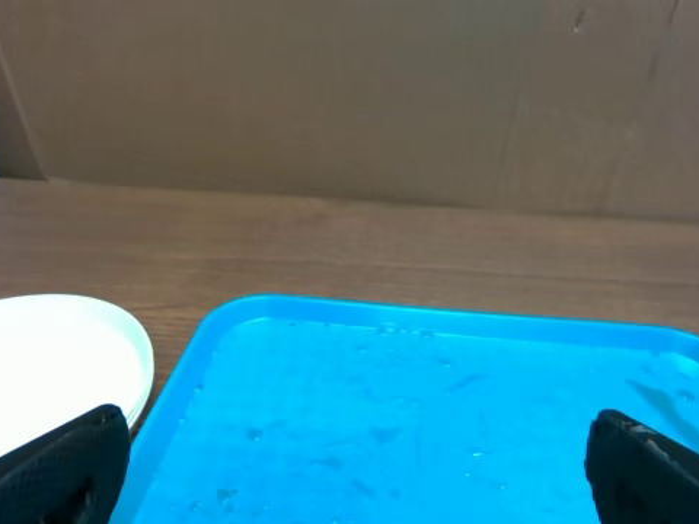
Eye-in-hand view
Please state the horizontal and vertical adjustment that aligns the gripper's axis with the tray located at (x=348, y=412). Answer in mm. 6 mm left and 150 mm down
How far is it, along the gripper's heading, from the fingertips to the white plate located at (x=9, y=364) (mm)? 192 mm
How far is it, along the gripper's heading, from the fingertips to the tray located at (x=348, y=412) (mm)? 163 mm
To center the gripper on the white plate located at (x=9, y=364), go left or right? Left
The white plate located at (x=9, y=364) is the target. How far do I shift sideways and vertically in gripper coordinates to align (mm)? 245 mm left and 136 mm down
